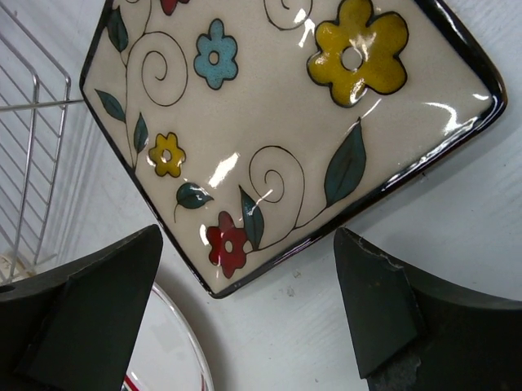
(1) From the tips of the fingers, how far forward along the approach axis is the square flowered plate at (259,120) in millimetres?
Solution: 74 millimetres.
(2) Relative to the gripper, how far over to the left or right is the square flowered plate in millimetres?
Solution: Right 5 millimetres.
